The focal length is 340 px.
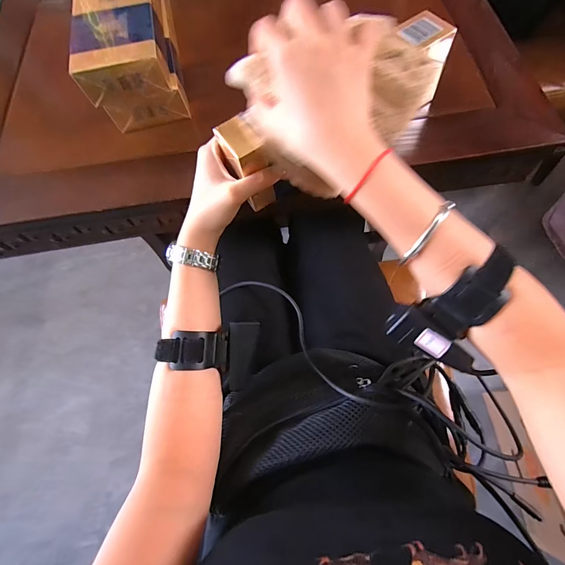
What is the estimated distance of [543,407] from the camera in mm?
217

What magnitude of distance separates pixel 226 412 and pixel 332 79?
33.2 cm

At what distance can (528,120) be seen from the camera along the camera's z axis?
1.248 ft

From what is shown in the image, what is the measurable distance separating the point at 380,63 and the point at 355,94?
0.133ft

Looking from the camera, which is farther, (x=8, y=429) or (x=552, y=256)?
(x=8, y=429)

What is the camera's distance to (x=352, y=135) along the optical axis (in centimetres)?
23.9

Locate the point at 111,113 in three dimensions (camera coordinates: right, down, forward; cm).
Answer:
(-19.7, -20.0, 39.6)

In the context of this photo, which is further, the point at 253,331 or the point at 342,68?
the point at 253,331

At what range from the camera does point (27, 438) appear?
1.111m

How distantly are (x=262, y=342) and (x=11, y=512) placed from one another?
1087 mm

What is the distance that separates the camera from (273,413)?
35.8cm

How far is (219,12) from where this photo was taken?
51.3 centimetres

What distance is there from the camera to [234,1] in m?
0.522

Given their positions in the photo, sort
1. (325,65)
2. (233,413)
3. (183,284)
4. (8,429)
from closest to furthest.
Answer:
(325,65) → (183,284) → (233,413) → (8,429)

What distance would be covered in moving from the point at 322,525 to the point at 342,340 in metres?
0.242

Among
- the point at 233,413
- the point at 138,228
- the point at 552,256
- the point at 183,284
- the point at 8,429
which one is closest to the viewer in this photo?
the point at 183,284

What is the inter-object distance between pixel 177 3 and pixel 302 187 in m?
0.417

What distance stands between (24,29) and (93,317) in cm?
91.5

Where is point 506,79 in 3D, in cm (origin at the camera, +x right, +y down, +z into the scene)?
(29.2, -26.5, 39.8)

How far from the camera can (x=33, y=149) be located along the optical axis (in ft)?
1.428

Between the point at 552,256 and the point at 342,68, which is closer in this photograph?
the point at 342,68

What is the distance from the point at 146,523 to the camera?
26.2 centimetres

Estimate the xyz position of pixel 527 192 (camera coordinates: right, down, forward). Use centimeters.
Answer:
(88.3, -32.8, 112.3)
